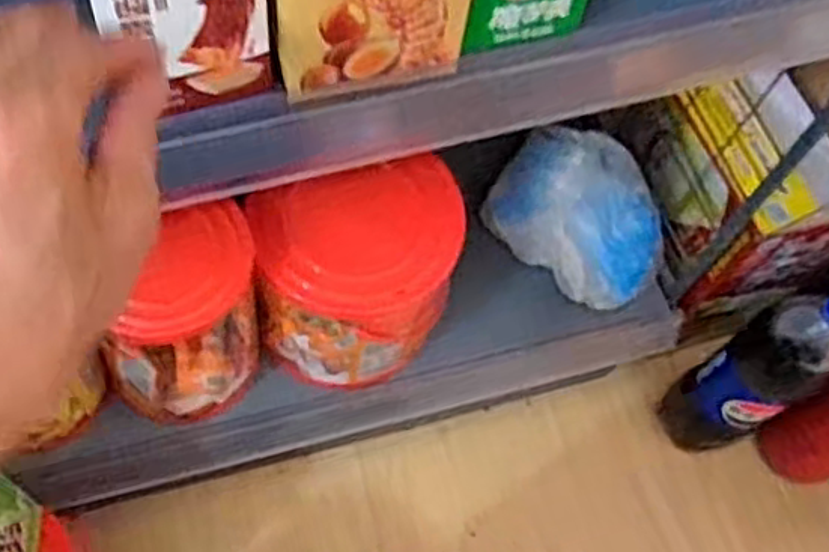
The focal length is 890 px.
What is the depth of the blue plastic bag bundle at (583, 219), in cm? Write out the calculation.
Endpoints: (509, 160), (656, 276)
Physical size ≈ 17.7 cm
Apparent size = sqrt((656 - 509)^2 + (276 - 160)^2) = 187 px
Distance = focal length * physical size / apparent size = 890 * 17.7 / 187 = 84.2 cm
